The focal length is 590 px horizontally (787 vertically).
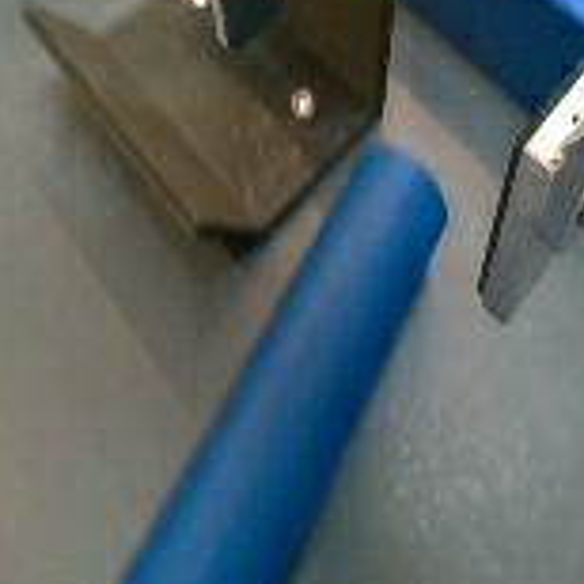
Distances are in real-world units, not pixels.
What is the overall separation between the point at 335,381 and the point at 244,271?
0.07 m

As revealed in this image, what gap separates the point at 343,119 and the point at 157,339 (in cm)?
10.9

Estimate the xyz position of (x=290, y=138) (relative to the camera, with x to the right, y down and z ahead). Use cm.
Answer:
(-0.1, -5.1, 26.2)

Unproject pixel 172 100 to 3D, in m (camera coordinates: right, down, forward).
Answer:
(-0.054, -0.066, 0.272)

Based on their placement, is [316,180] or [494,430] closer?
[494,430]

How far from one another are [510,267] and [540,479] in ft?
0.38

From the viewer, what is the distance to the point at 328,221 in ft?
0.70

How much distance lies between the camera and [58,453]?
0.723 ft

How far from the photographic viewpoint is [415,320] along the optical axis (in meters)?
0.23

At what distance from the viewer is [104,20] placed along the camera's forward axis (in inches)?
11.89

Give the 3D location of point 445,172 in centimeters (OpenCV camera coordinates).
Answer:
(6.9, -4.0, 26.0)

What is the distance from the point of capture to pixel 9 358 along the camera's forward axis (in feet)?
0.77

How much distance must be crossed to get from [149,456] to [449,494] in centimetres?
10.7

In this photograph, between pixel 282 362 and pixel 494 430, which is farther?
pixel 494 430

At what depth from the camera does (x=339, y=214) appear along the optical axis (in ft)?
0.70

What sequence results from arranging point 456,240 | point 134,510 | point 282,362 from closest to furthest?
1. point 282,362
2. point 134,510
3. point 456,240

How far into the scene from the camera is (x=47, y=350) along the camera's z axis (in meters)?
0.23

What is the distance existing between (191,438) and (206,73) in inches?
5.09

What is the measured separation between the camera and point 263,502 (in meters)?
0.17

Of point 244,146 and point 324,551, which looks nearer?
point 324,551

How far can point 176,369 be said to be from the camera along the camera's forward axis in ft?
0.76

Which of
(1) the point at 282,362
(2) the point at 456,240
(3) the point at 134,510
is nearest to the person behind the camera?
(1) the point at 282,362

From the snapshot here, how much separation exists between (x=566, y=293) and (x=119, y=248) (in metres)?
0.19
